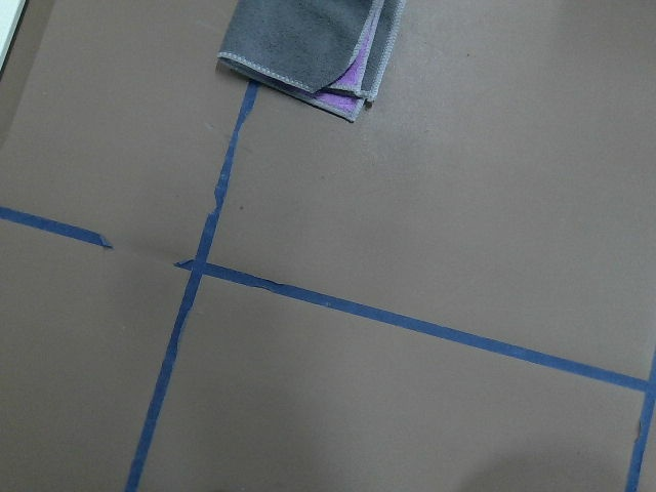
Question: Camera distance of the point at x=178, y=388 (cm)?
Answer: ~39.0 centimeters

Question: Camera distance of the point at x=585, y=338 (cm)?
Answer: ~40.7 centimeters

Question: Camera distance of the point at x=377, y=25 (cm)?
Answer: ~40.9 centimeters

Question: Camera distance of the point at x=402, y=465 (cm)?
Answer: ~39.2 centimeters

Question: Camera distance of the point at x=144, y=39 (cm)?
Answer: ~41.1 centimeters

